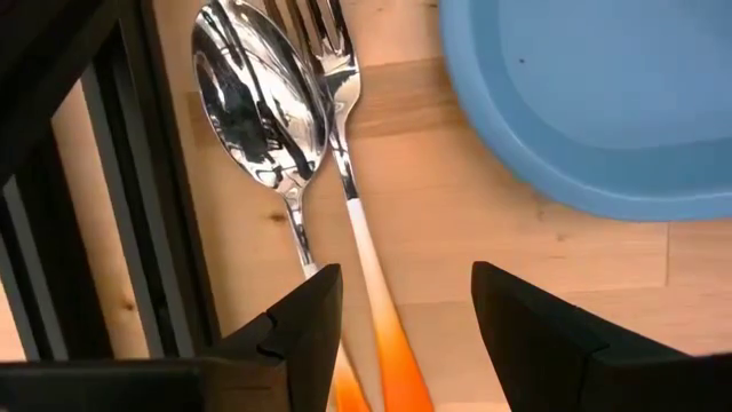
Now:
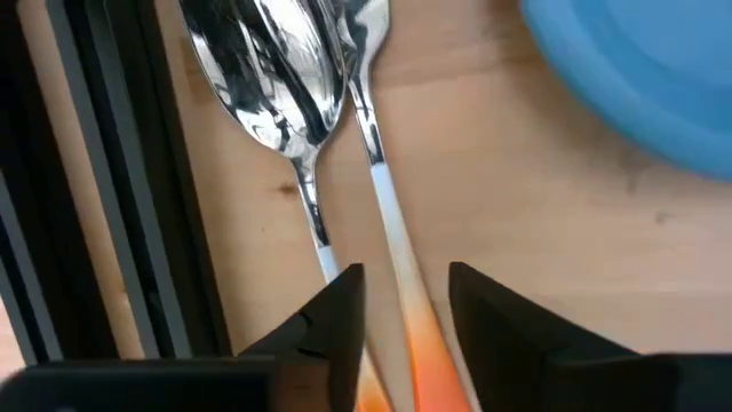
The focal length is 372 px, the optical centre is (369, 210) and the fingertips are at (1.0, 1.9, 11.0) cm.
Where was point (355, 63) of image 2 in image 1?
[334, 120]
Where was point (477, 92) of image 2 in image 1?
[426, 144]
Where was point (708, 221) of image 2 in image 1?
[591, 240]
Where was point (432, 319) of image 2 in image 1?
[396, 321]
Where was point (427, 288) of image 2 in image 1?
[392, 295]
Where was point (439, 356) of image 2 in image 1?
[403, 352]
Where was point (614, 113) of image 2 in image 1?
[521, 166]
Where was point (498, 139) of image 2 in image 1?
[442, 180]
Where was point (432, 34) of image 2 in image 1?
[392, 100]
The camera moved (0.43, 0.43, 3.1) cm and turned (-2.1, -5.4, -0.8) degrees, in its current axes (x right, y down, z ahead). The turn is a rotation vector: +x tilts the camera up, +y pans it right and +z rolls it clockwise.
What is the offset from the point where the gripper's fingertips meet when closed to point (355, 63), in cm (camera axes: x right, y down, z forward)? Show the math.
In image 1: (334, 120)
Lens distortion: small
Corrected for the turn = (334, 120) rotated by (2.1, 5.4, 0.8) degrees = (370, 106)
Shift in y = 106 - 63 = 43 px
Pixels from centre = 106 - 210 = -104 px
Depth = (focal length × move down - pixels from centre × move ahead) / shift = (372 × 0.43 - (-104) × 3.1) / 43 = (159.96 - (-322.4)) / 43 = 482.36 / 43 = 11.2 cm
Right of the camera = (x - centre x) × depth / focal length = (355 - 369) × 11.2 / 372 = -0.4 cm
Down from the camera = (y - centre y) × depth / focal length = (63 - 210) × 11.2 / 372 = -4.4 cm
Offset = (right, down, depth) - fingertips = (-0.4, -4.4, 11.2) - (1.0, 1.9, 11.0) = (-1.4, -6.3, 0.2) cm
Between the fingers? no
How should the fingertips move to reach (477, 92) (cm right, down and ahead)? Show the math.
In image 1: (426, 144)
Lens distortion: small
Corrected for the turn = (426, 144) rotated by (2.1, 5.4, 0.8) degrees = (464, 129)
Shift in y = 129 - 92 = 37 px
Pixels from centre = 129 - 210 = -81 px
Depth = (focal length × move down - pixels from centre × move ahead) / shift = (372 × 0.43 - (-81) × 3.1) / 37 = (159.96 - (-251.1)) / 37 = 411.06 / 37 = 11.1 cm
Right of the camera = (x - centre x) × depth / focal length = (477 - 369) × 11.1 / 372 = 3.2 cm
Down from the camera = (y - centre y) × depth / focal length = (92 - 210) × 11.1 / 372 = -3.5 cm
Offset = (right, down, depth) - fingertips = (3.2, -3.5, 11.1) - (1.0, 1.9, 11.0) = (2.2, -5.4, 0.1) cm
Between the fingers? no
